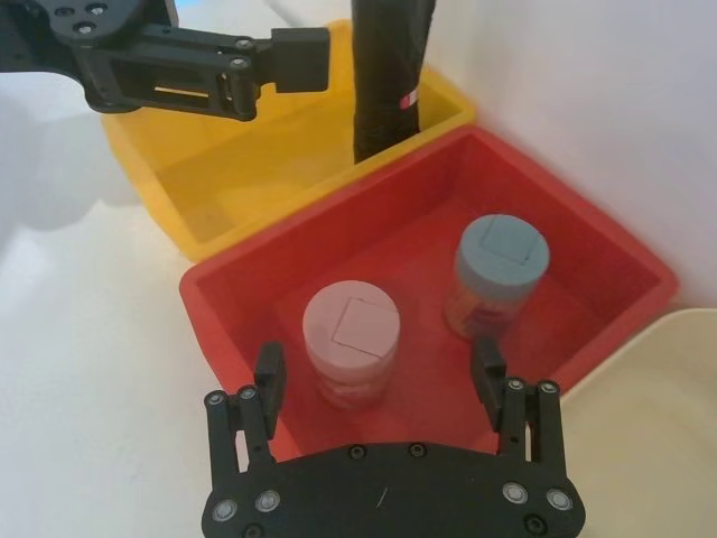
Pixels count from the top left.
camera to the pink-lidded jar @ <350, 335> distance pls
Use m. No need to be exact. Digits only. 0.22
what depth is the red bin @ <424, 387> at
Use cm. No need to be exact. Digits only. 28
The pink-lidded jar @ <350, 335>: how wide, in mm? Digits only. 46
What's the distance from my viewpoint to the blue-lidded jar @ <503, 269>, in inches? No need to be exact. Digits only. 9
